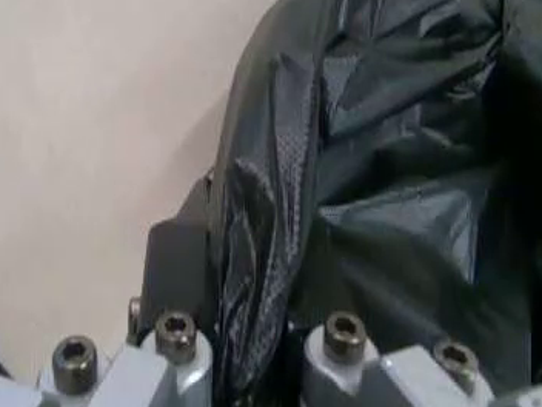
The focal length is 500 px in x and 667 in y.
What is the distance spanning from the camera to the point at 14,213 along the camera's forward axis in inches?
17.87

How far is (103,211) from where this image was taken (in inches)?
18.07

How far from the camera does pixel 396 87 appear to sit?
153mm

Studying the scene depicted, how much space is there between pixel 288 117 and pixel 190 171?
0.335 metres

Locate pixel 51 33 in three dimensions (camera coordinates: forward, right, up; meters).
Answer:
(0.402, -0.188, 0.110)

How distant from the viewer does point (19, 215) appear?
1.494 ft

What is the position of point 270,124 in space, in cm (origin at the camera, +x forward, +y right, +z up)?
(12.4, -0.1, 1.5)

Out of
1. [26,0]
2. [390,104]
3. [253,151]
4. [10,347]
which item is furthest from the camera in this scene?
[10,347]

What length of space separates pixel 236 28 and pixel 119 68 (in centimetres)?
10.4

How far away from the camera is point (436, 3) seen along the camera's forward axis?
16.0 centimetres

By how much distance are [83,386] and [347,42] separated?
0.104 metres

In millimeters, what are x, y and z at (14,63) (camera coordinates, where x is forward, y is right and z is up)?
(408, -225, 93)

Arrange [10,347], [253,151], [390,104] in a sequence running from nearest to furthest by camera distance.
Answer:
[253,151]
[390,104]
[10,347]

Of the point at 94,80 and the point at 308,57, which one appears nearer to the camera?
the point at 308,57

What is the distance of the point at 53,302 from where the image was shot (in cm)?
48.9

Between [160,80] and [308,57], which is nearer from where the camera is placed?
[308,57]

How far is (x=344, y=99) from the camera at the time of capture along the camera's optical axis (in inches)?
5.79

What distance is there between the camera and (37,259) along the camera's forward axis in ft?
1.550

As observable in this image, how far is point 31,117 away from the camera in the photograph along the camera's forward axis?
0.425m

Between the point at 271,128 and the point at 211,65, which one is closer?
the point at 271,128

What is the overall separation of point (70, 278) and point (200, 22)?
0.772 ft

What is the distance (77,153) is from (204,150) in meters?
0.118

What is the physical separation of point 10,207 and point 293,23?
0.407 meters
